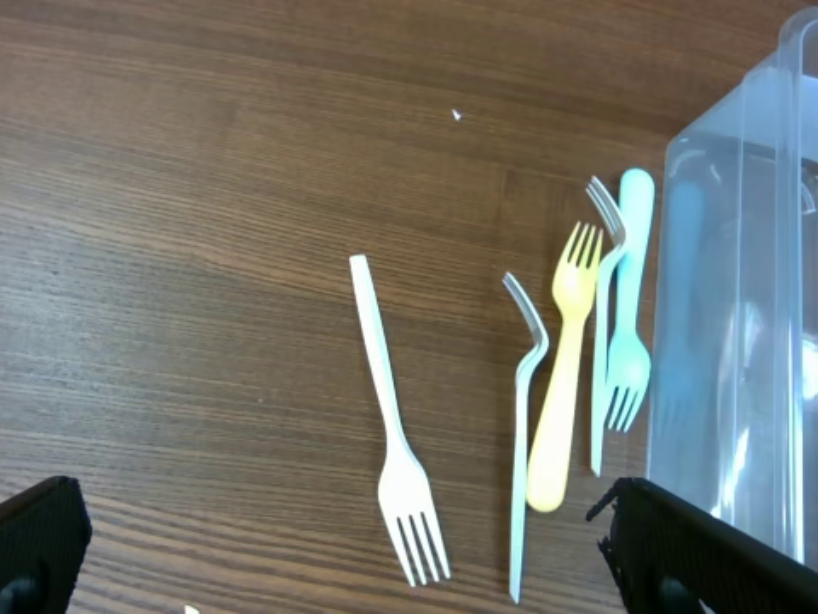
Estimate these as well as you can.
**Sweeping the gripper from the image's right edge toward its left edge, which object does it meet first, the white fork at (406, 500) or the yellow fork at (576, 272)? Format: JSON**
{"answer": "the yellow fork"}

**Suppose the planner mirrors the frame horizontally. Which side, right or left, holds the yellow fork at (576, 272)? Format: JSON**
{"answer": "left"}

